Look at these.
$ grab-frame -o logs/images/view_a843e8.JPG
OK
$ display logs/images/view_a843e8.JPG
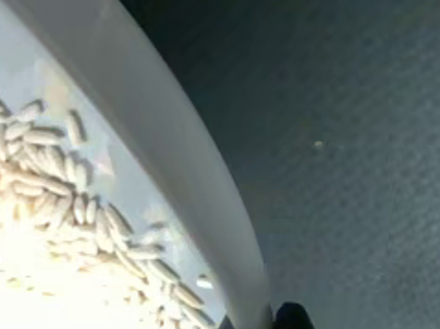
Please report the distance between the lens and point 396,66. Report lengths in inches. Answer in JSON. {"result_in": 7.4}
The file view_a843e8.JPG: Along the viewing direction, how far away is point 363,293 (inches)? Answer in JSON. {"result_in": 9.1}
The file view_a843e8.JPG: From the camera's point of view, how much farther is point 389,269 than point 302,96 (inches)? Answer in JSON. {"result_in": 1.2}
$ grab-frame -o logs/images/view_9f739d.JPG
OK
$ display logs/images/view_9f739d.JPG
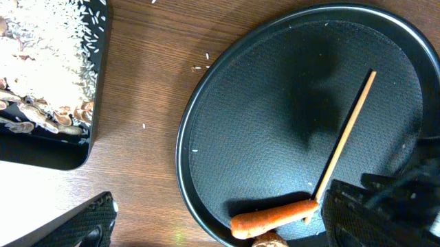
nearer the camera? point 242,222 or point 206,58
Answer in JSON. {"result": "point 206,58"}
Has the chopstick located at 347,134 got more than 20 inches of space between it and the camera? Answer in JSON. {"result": false}
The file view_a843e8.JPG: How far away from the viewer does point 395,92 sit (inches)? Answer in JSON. {"result_in": 7.5}
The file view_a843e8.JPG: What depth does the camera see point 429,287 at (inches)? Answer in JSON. {"result_in": 8.9}
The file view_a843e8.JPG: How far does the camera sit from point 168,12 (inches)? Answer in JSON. {"result_in": 7.4}
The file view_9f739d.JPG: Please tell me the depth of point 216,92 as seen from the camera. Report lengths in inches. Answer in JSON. {"result_in": 10.3}
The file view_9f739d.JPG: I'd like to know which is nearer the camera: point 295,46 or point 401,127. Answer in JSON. {"result": "point 295,46"}
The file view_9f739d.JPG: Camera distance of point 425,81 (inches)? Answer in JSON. {"result_in": 11.5}
